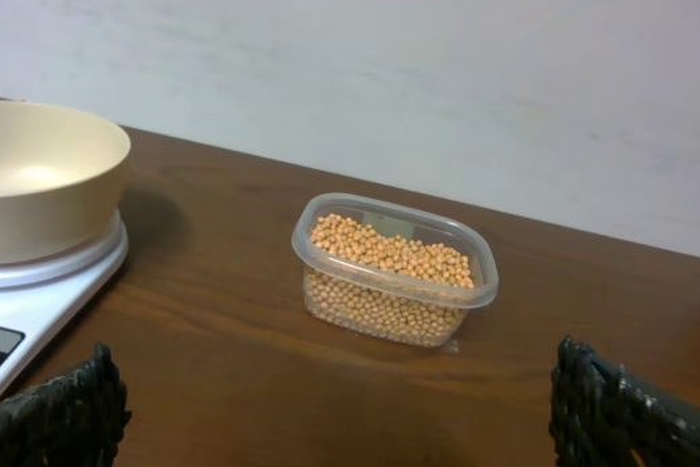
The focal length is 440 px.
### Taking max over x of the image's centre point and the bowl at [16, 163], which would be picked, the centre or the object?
The centre.

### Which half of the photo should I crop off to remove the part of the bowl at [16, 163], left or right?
Left.

